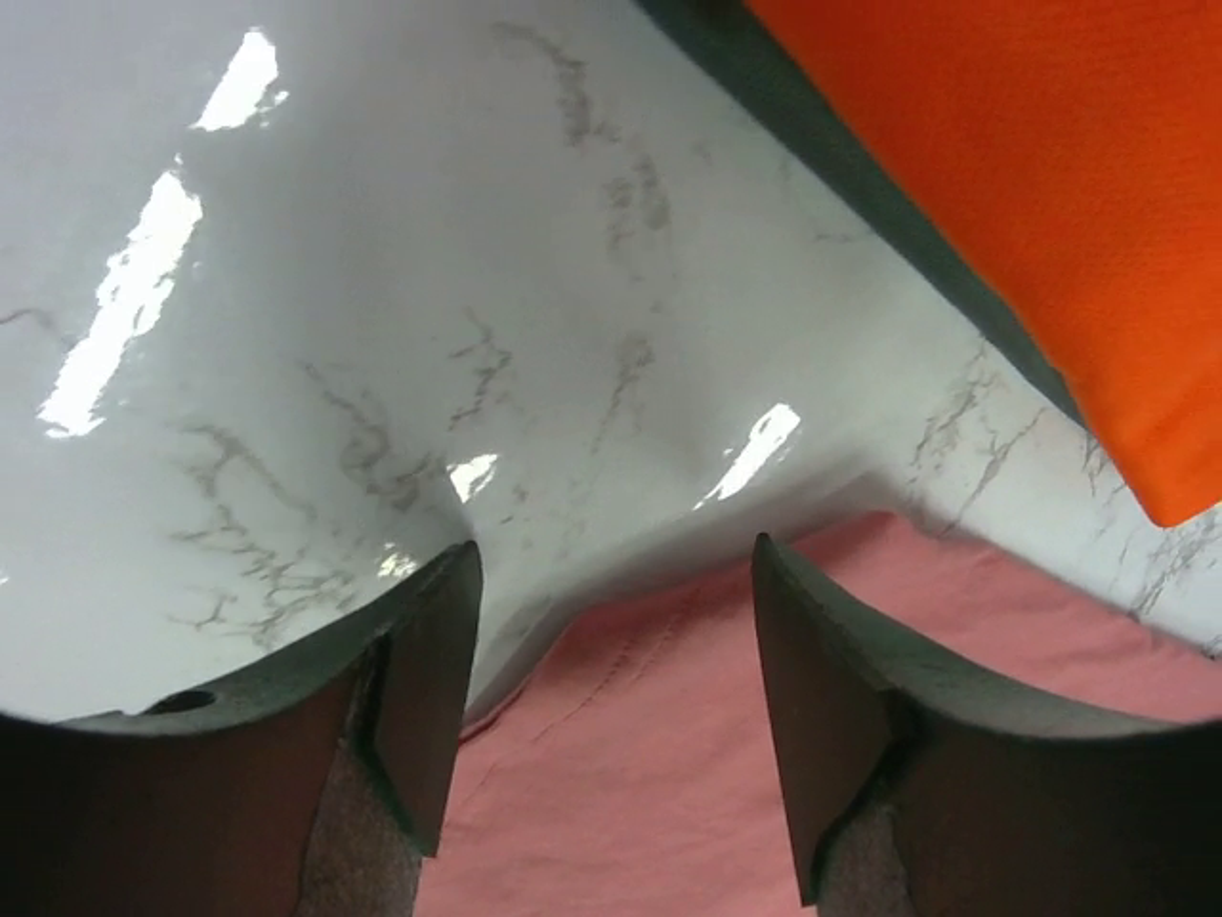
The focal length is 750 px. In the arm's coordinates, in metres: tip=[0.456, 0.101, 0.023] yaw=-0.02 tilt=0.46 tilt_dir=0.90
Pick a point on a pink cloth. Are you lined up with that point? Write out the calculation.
Pink cloth: at (617, 793)
Where the gripper would land: (600, 529)
Error right in the picture: about 0.004 m
Error up in the picture: about -0.093 m
Picture right, in the arm's axes = (cos(yaw), sin(yaw)) = (cos(-0.02), sin(-0.02)) = (1.000, -0.020)
Picture up, in the arm's axes = (-sin(yaw), cos(yaw)) = (0.020, 1.000)
Move = error right * picture right + error up * picture up = 0.004 * (1.000, -0.020) + (-0.093) * (0.020, 1.000) = (0.002, -0.093) m
New position = tip + move = (0.456, 0.101) + (0.002, -0.093) = (0.458, 0.008) m
Length of the move = sqrt(0.002^2 + (-0.093)^2) = 0.093 m
Lined up (within 0.02 m)? 0.093 >= 0.02, so no
